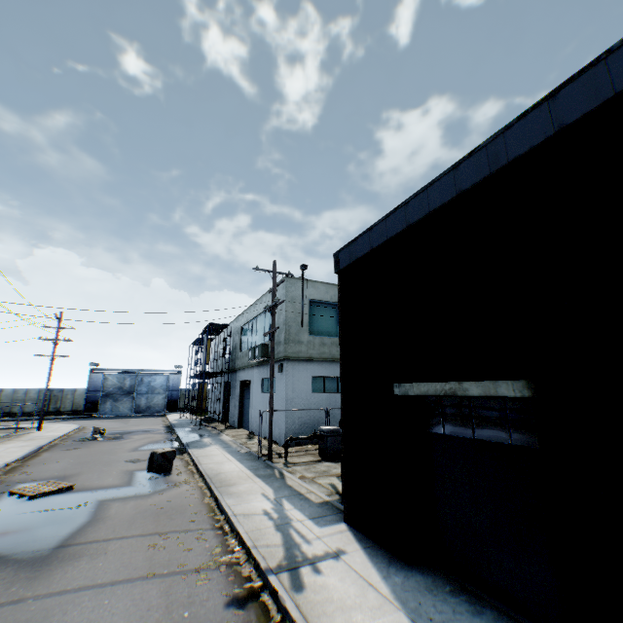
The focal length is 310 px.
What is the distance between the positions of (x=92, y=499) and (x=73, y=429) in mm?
21079

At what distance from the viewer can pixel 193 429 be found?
25641 millimetres

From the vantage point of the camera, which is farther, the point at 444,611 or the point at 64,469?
the point at 64,469

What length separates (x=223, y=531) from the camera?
7.68 metres

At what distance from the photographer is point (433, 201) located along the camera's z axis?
169 inches

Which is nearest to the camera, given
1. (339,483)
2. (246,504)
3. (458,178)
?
(458,178)

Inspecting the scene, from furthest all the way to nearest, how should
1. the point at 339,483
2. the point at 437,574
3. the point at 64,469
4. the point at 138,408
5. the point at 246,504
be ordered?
the point at 138,408, the point at 64,469, the point at 339,483, the point at 246,504, the point at 437,574

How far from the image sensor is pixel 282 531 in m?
7.20

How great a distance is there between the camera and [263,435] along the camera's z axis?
20.4m

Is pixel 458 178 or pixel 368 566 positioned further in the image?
pixel 368 566

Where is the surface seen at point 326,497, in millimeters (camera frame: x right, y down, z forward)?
(454, 5615, 9383)

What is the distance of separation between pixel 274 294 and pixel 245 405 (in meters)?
13.4

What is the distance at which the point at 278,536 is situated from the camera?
6.92 m

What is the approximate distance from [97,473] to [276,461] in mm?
7460

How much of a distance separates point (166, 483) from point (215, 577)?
6.97 metres

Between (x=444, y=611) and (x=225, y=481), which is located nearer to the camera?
(x=444, y=611)

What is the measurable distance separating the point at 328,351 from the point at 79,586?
15.1 metres

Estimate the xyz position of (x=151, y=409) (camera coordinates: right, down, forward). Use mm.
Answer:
(-22924, 14005, 44594)

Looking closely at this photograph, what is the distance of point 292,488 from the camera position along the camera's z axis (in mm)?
10320

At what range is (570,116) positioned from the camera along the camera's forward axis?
9.46 ft

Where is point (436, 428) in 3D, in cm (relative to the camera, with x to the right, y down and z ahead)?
(246, 230, 612)

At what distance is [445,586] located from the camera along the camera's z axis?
5.15m

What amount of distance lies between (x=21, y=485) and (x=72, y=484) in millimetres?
2310
